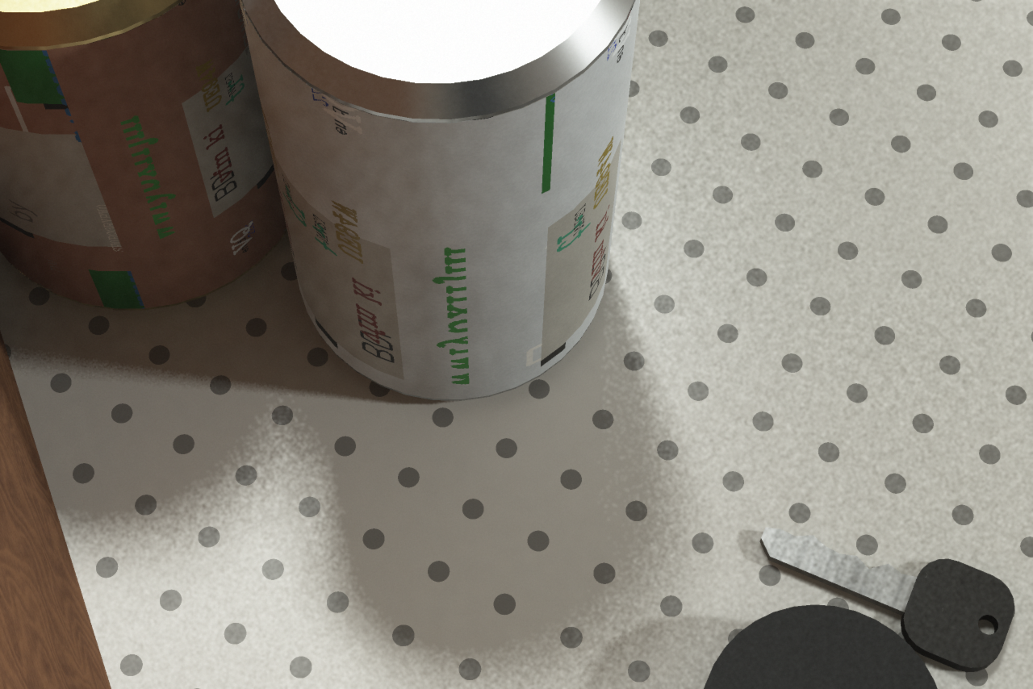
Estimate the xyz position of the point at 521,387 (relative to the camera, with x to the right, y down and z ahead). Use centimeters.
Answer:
(0.1, 0.9, 41.4)

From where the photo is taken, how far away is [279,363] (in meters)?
0.416

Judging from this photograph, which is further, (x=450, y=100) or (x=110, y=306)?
(x=110, y=306)

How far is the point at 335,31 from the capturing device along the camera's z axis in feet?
1.003

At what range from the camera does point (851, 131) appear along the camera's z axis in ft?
1.443

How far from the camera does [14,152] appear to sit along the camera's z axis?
35.7cm

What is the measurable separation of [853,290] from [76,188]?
0.541ft

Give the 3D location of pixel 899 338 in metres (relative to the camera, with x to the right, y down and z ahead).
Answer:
(0.081, -0.001, 0.420)

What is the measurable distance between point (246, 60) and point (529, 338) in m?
0.078

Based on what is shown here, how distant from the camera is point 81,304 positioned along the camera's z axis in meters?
0.421

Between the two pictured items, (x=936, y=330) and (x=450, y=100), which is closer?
(x=450, y=100)

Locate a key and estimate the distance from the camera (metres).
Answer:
[920, 601], 0.393 metres

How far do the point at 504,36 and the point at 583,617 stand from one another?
0.136 meters

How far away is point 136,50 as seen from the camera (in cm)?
33.1

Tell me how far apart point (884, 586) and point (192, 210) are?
0.509ft

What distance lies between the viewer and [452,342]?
381mm

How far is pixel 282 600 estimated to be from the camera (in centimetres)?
39.5

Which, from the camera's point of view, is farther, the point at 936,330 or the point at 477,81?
the point at 936,330
